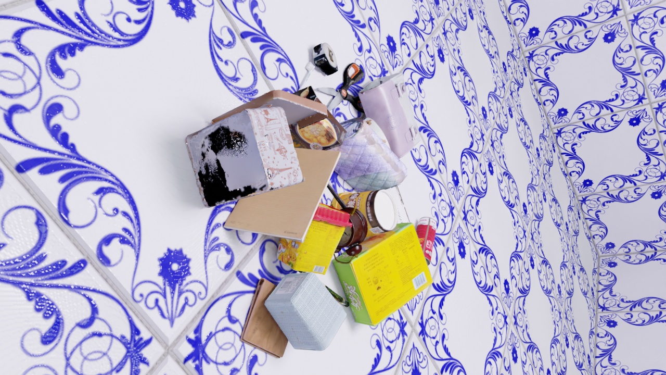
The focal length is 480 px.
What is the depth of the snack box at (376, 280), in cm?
107.6
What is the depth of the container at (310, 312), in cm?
85.0
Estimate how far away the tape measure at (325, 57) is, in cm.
112.1
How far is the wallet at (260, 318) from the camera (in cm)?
85.9
